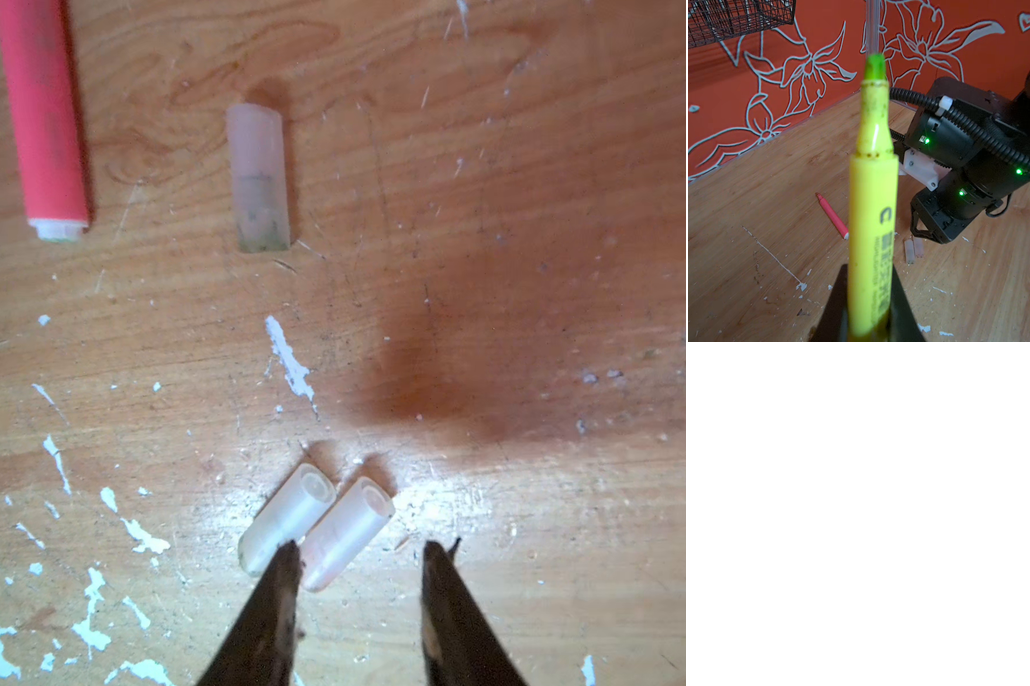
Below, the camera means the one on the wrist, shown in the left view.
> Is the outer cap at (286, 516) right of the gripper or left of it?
Left.
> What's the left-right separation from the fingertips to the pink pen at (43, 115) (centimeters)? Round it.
9 centimeters left.
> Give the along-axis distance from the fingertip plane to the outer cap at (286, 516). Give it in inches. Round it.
1 inch.
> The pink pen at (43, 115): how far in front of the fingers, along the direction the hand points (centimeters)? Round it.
7 centimeters.
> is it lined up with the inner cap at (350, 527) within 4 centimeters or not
Yes.
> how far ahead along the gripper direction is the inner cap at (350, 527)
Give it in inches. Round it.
1 inch.
